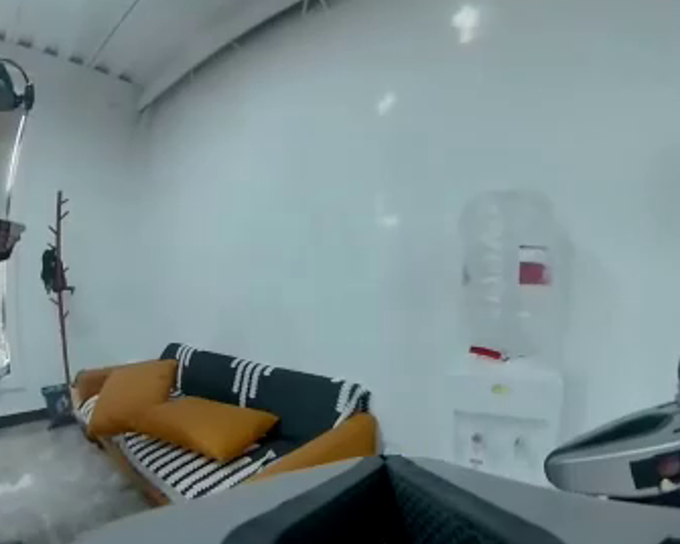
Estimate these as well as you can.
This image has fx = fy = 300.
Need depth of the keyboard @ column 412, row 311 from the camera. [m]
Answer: I can't spot any keyboard.
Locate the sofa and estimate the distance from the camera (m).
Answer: column 218, row 421, 1.155 m
